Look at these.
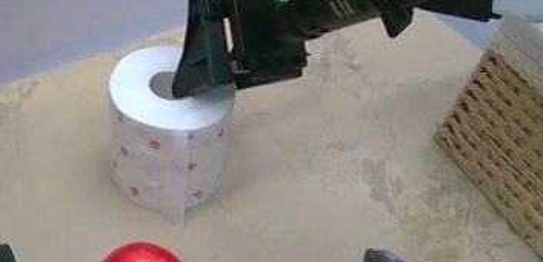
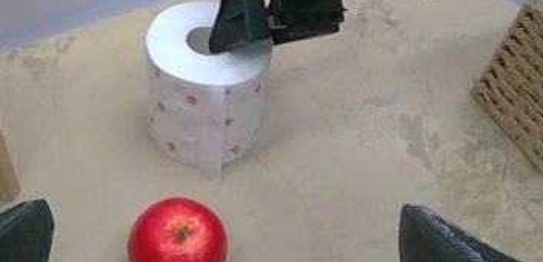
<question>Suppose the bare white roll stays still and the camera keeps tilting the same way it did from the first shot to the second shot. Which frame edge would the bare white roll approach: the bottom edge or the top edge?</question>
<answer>The top edge.</answer>
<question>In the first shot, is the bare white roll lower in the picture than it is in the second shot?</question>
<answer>Yes.</answer>
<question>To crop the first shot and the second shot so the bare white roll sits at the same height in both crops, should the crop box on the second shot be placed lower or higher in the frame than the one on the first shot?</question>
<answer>Higher.</answer>
